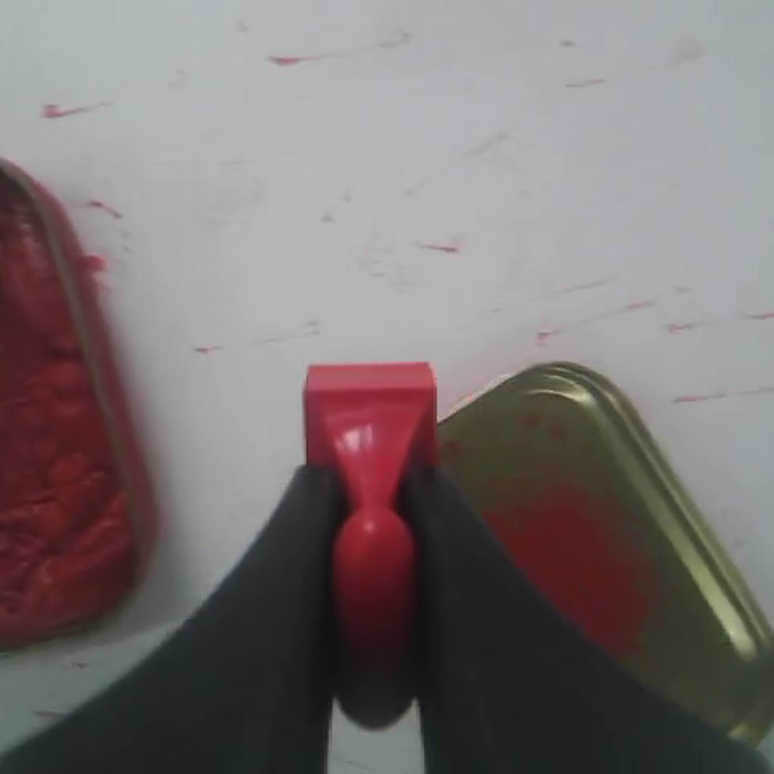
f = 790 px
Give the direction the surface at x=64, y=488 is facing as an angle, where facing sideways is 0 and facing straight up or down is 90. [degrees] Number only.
62
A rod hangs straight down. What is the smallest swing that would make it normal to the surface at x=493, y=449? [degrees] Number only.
3
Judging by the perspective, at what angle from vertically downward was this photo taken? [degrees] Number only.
7
